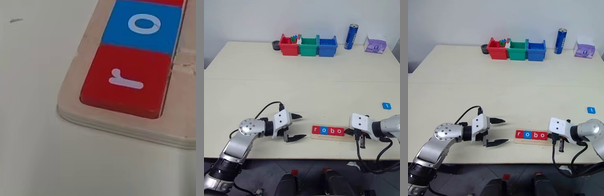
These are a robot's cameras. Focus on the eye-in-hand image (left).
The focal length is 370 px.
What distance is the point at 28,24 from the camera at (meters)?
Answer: 0.18 meters.
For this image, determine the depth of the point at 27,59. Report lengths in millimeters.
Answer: 166 millimeters.
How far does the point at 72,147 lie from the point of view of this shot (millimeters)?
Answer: 137 millimeters.
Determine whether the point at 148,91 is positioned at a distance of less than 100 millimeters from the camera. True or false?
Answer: False.
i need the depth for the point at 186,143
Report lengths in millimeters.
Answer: 135 millimeters.
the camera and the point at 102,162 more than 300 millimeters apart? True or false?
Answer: False.
